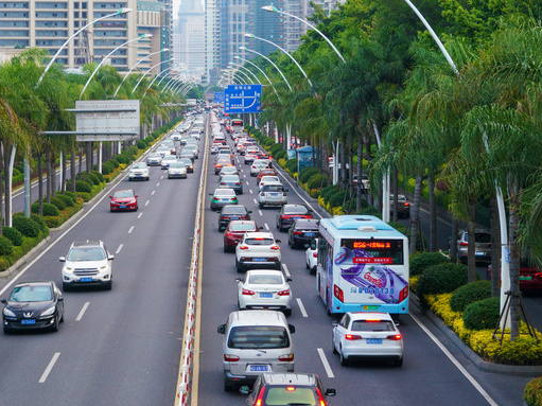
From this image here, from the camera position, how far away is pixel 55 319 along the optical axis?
2621 centimetres

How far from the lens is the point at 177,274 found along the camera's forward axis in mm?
36541

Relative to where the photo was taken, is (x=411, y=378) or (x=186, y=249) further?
(x=186, y=249)

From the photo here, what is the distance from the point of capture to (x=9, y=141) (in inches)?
1543

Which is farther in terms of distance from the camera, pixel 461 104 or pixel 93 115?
pixel 93 115

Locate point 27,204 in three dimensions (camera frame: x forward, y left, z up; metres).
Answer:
(46.61, 12.30, -0.05)

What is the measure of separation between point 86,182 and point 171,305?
1429 inches

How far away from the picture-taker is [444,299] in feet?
95.0

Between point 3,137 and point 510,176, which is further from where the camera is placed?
point 3,137

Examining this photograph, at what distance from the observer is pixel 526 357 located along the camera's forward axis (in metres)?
22.6

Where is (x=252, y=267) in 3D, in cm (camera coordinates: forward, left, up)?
(3601, 69, -248)

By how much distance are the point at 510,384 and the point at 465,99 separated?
7373mm

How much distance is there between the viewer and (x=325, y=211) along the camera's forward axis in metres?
56.8

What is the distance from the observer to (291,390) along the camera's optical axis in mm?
15838

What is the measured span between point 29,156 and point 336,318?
1727 cm

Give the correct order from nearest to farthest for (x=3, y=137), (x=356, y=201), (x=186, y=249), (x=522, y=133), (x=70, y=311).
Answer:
(x=522, y=133)
(x=70, y=311)
(x=3, y=137)
(x=186, y=249)
(x=356, y=201)

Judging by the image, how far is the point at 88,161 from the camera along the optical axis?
2812 inches

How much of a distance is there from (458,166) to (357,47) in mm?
19449

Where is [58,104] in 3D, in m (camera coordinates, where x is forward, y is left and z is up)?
(47.06, 10.77, 5.02)

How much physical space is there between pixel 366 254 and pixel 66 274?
37.1 ft

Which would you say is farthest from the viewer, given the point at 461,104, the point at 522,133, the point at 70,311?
the point at 70,311

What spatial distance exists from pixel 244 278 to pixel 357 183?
22291 millimetres

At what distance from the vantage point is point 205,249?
43306 mm
